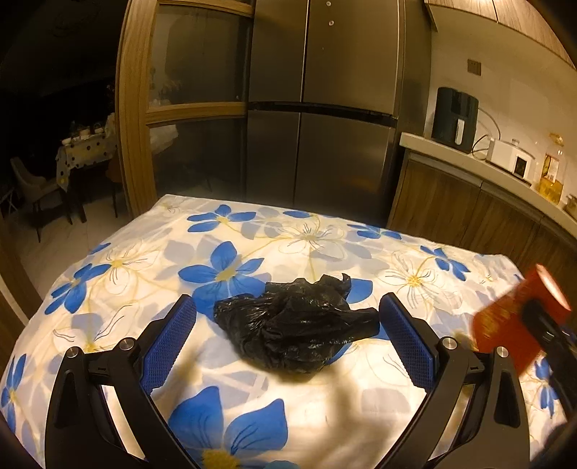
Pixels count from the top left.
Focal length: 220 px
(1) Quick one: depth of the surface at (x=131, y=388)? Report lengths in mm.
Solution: 42 mm
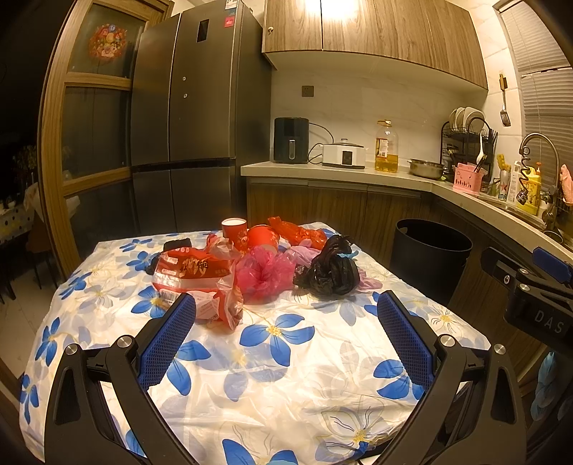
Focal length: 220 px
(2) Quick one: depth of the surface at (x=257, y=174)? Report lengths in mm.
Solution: 1064 mm
